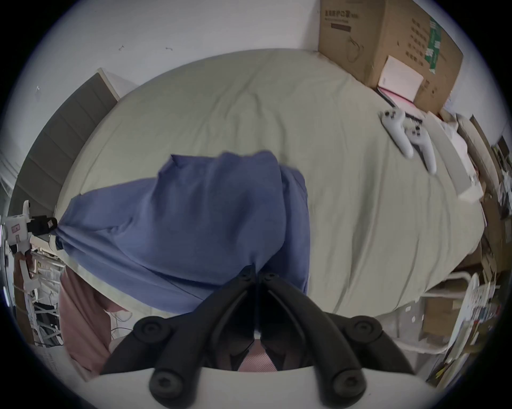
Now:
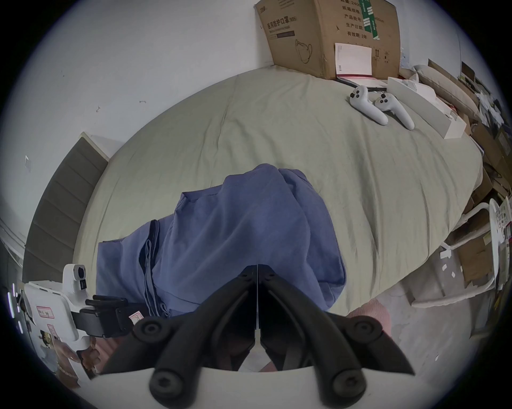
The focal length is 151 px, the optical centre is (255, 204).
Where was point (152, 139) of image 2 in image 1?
[166, 89]
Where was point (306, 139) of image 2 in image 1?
[322, 141]
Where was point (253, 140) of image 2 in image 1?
[265, 121]
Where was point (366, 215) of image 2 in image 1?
[352, 247]
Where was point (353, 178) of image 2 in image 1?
[355, 203]
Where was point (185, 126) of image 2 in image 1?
[202, 85]
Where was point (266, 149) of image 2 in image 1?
[275, 137]
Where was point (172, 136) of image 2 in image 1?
[186, 91]
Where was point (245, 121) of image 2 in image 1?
[264, 99]
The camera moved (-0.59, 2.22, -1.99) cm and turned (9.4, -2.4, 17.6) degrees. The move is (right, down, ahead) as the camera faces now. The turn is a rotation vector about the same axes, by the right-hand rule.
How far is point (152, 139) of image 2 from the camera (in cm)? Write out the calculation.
Same point in image 1: (166, 89)
Lens distortion: too large to triangulate
Estimated depth ≈ 51.6 cm
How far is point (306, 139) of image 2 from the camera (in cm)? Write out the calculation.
Same point in image 1: (322, 141)
Lens distortion: too large to triangulate
Estimated depth ≈ 24.4 cm
